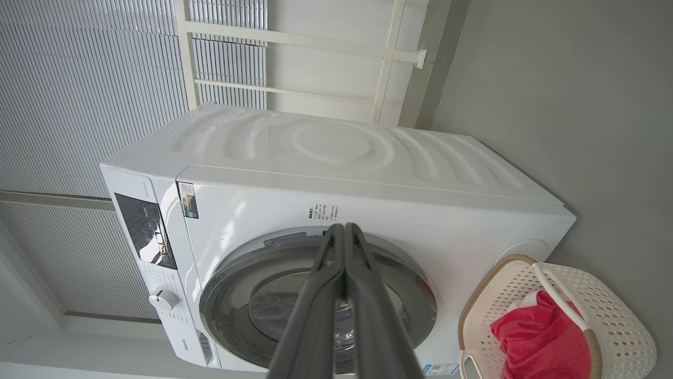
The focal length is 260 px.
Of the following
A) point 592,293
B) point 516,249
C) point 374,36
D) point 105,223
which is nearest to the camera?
point 592,293

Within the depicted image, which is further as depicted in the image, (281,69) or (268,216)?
(281,69)

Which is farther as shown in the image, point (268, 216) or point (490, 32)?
point (490, 32)

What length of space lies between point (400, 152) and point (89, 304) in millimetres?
2560

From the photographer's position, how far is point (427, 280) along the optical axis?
50.7 centimetres

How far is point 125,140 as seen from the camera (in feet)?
4.476

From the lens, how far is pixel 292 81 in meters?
1.301

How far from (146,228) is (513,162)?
83.8 centimetres

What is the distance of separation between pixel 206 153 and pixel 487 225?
528 mm

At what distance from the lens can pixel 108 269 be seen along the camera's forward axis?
176.8cm

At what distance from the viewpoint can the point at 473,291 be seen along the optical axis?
21.73 inches

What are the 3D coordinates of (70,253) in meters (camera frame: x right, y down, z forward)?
(-1.789, 0.290, 1.697)

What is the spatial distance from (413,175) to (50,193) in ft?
6.974

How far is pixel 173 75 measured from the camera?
4.045ft

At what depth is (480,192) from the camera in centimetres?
47.2

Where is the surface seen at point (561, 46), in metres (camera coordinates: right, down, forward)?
(0.488, -0.355, 0.543)

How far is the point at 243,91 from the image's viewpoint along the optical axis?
1.286m

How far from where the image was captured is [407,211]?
1.448 feet

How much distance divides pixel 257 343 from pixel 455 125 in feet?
3.223

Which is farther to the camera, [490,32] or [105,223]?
[105,223]

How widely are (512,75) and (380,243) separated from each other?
0.636 metres

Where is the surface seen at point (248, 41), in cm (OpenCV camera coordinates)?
(-39.3, -75.1, 115.2)

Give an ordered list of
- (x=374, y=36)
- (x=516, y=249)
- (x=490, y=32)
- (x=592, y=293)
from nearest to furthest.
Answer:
(x=592, y=293)
(x=516, y=249)
(x=490, y=32)
(x=374, y=36)
